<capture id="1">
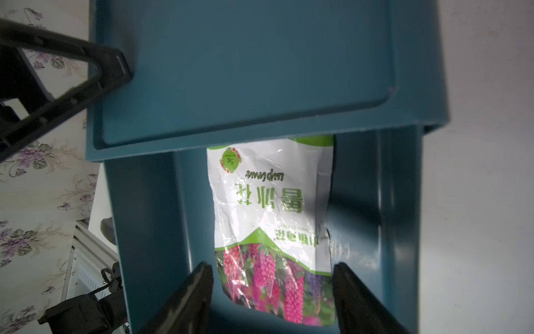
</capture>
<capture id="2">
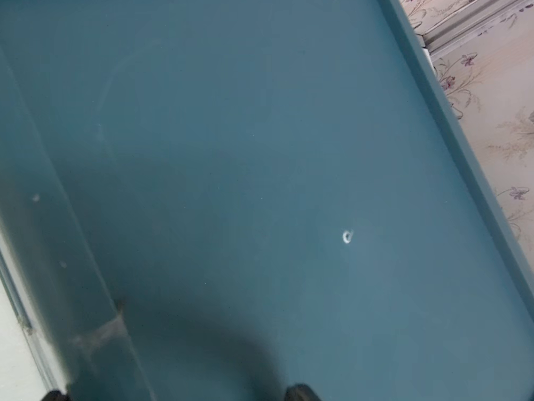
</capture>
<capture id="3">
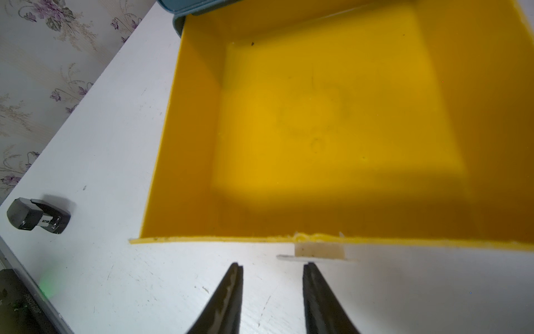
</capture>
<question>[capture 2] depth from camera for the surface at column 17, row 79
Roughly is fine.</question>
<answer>7 centimeters</answer>
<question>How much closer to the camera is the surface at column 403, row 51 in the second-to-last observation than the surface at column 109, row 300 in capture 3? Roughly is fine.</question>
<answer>4 centimeters</answer>
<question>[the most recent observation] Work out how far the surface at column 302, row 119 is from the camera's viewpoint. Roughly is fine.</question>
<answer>15 centimeters</answer>
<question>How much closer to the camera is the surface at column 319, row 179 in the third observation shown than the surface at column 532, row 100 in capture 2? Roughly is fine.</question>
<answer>58 centimeters</answer>
